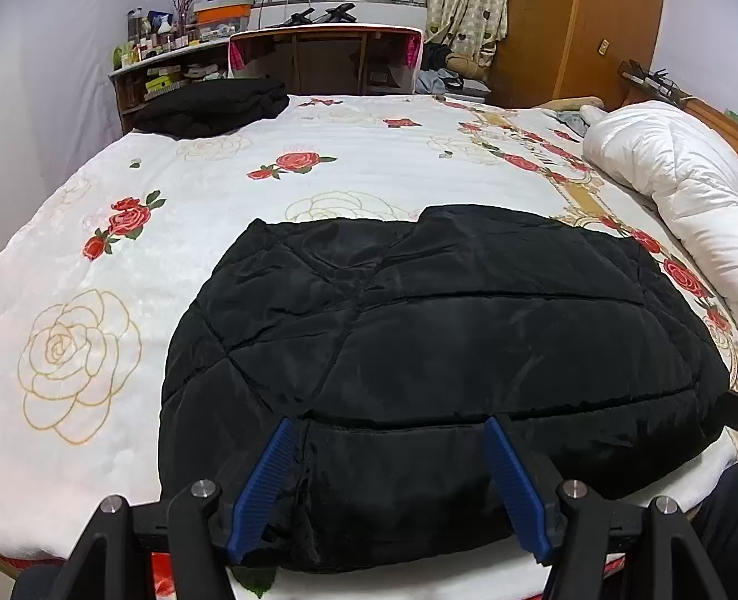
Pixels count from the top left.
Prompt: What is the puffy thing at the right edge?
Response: A white comforter

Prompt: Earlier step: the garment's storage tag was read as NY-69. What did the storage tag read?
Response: The storage tag read NY-69.

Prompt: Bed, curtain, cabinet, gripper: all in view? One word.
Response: Yes

Prompt: closer to camera: the bed near x=336, y=130 or the spot at pixel x=376, y=346?
Response: the spot at pixel x=376, y=346

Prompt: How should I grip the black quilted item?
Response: Pinch a fold of the fabric gently and lift slowly so it doesn't snag or slip.

Prompt: I want to know how far the spot at pixel x=388, y=223 is from the camera. In m, please. Roughly is fine.
Response: 0.28 m

